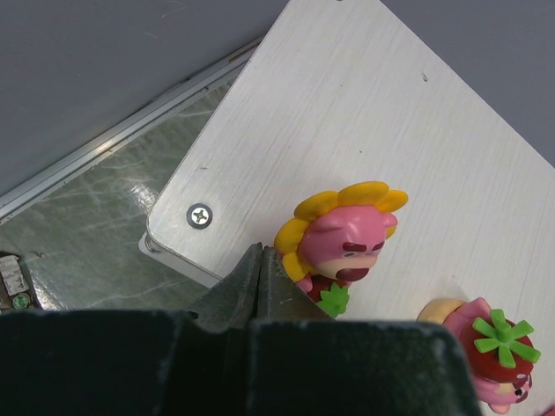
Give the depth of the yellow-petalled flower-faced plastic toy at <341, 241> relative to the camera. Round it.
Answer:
12 cm.
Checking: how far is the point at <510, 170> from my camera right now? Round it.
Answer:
25 cm.
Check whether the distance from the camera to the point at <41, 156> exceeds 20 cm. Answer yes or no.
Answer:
Yes.
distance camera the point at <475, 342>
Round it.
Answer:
16 cm.
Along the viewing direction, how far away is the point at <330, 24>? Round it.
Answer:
20 cm.
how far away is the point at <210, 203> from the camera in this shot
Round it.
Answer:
16 cm.
